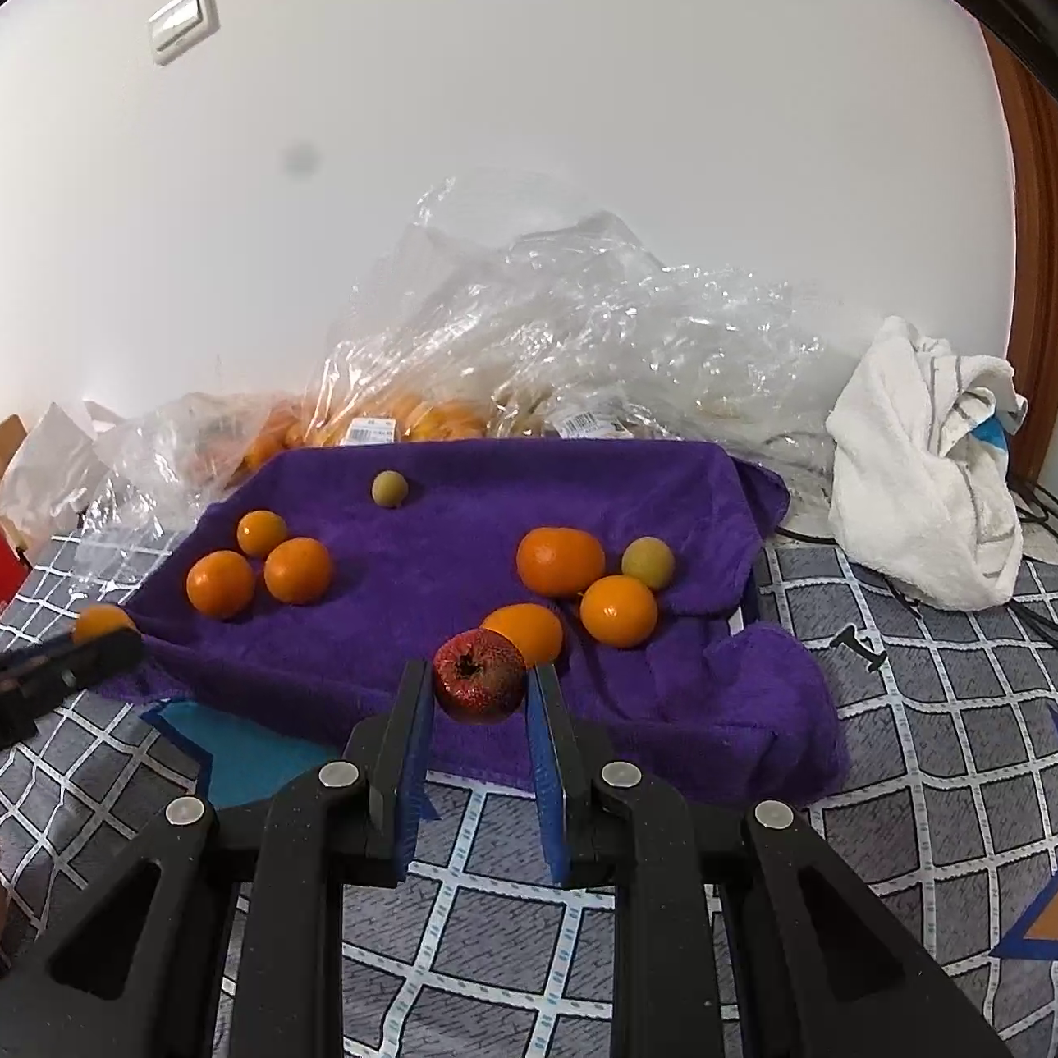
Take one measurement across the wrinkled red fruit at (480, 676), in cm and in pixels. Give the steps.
Physical span ≈ 2.2 cm
Edge pixels: (476, 628), (485, 721)
Apparent span = √((485 - 476)² + (721 - 628)²) = 93 px
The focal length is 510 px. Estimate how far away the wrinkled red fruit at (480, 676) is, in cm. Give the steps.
Distance = focal length · physical span / apparent span = 510 · 2.2 / 93 = 12.1 cm
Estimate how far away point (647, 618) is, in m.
0.20
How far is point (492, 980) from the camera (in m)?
0.11
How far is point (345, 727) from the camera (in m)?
0.19
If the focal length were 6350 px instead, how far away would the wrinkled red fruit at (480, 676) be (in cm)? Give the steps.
Distance = focal length · physical span / apparent span = 6350 · 2.2 / 93 = 150.2 cm
